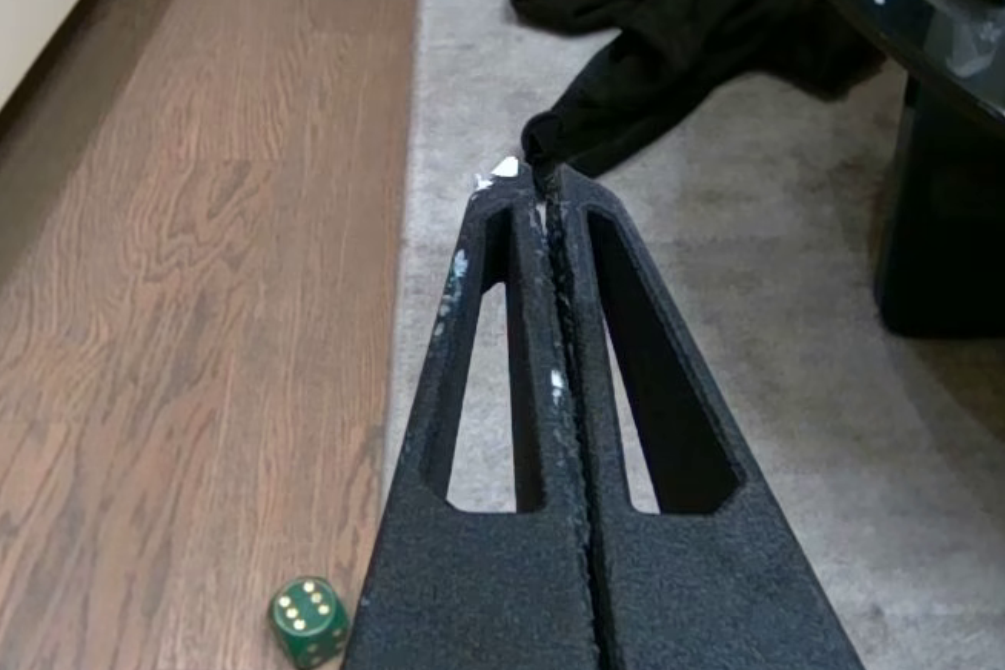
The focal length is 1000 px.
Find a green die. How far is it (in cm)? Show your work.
Location: (309, 624)
Opposite edges: (290, 582), (329, 659)
Size in the image = √((329 - 290)² + (659 - 582)²) = 86 px
True size ≈ 6.2 cm
Depth = focal length × true size / size in the image = 1000 × 6.2 / 86 = 72.1 cm
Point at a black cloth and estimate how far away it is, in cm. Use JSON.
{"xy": [670, 6], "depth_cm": 125.7}
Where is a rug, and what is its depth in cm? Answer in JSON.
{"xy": [792, 328], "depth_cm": 97.5}
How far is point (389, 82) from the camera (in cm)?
131.4
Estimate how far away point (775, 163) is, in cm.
116.2
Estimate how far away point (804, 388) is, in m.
0.921
